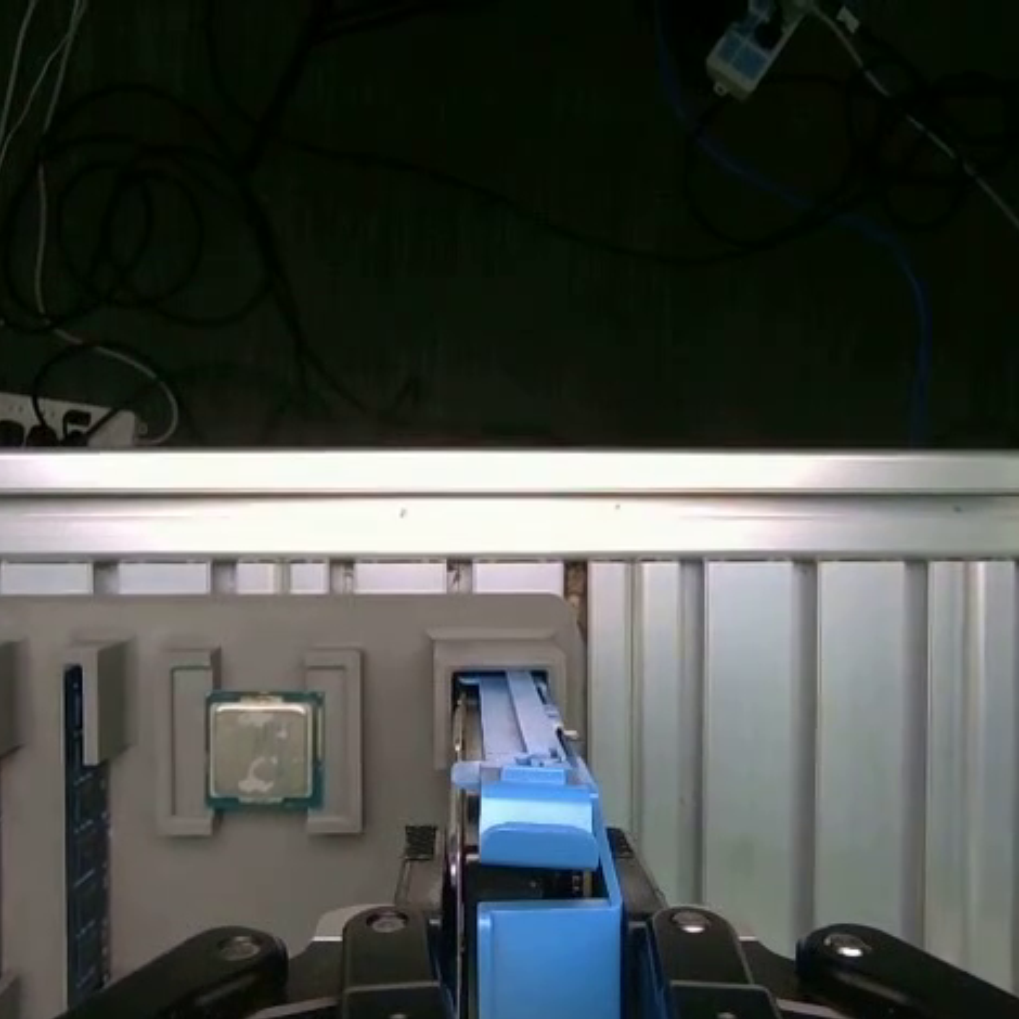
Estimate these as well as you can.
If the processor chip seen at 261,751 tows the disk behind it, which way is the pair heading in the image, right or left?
Left.
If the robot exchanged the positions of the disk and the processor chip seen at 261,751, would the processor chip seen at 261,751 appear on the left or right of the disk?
Right.
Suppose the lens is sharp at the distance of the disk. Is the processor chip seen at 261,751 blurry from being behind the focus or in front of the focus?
Behind the focus.
